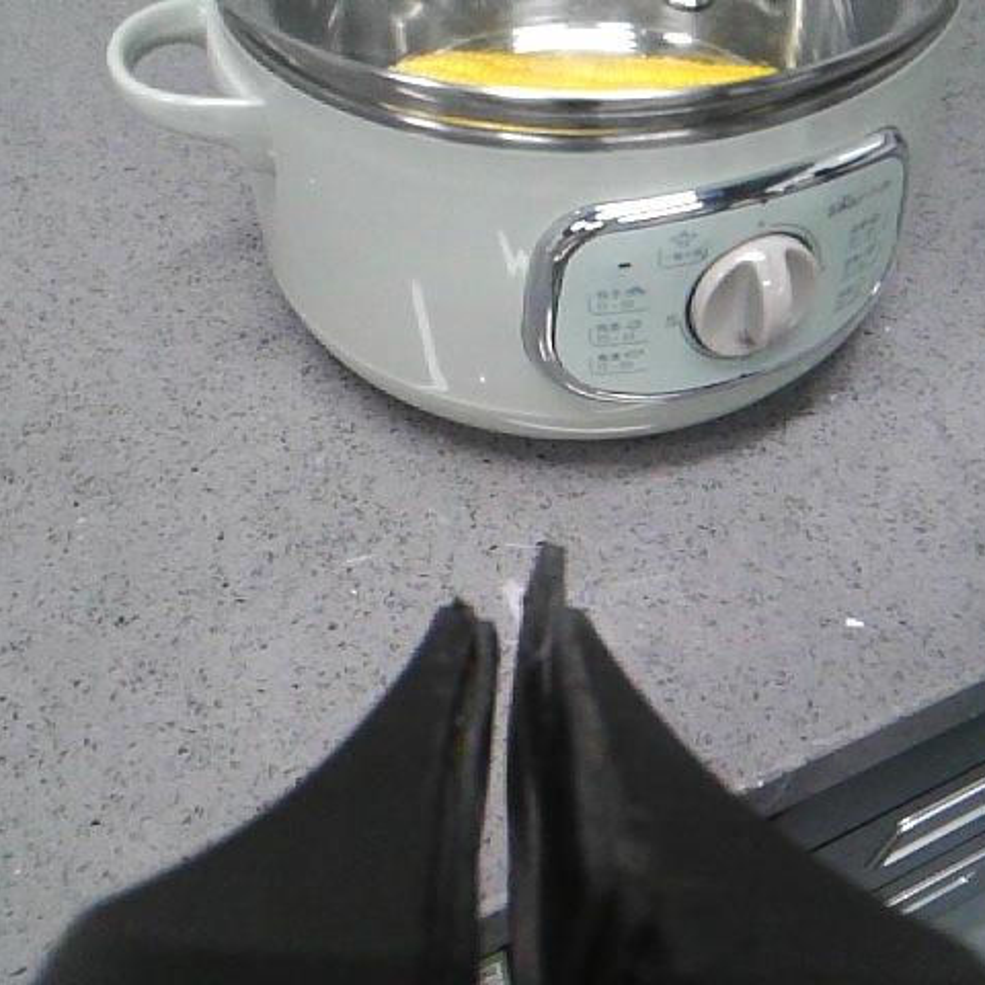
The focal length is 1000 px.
The round knob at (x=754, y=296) is the destination. Which way should the pot handle be pushed: left or right?
(A) left
(B) right
(B) right
Given a 20 millimetres finger opening, is the round knob too wide?
(A) Yes
(B) No
(A) Yes
In the image, should the round knob move up or down to reach the pot handle?
(A) up
(B) down
(A) up
